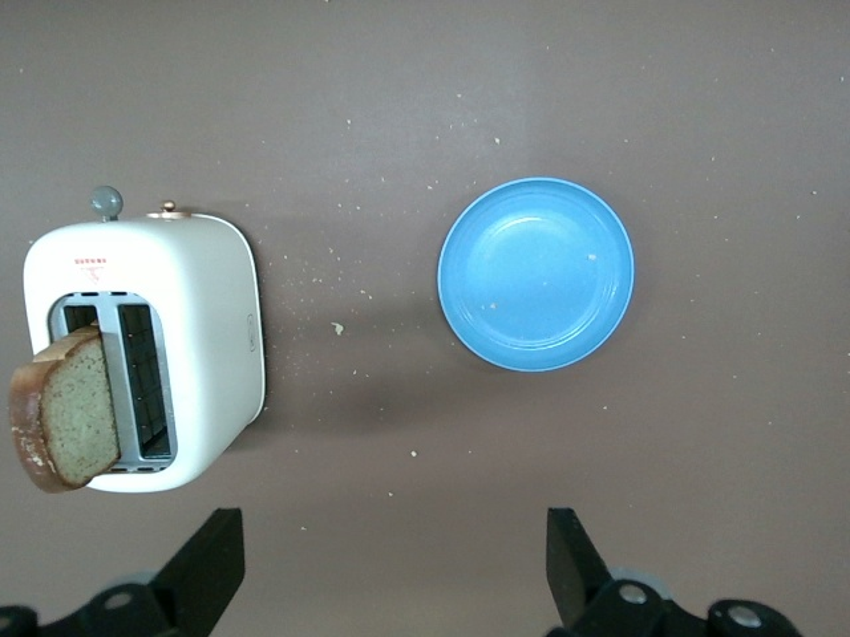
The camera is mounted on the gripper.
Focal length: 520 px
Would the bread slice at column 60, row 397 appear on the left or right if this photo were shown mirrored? Right
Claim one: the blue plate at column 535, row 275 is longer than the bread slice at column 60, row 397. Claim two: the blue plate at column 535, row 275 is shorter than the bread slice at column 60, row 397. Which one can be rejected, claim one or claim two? Claim two
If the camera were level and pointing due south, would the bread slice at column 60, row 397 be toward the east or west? East
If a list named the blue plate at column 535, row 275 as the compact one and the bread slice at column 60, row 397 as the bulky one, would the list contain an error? Yes
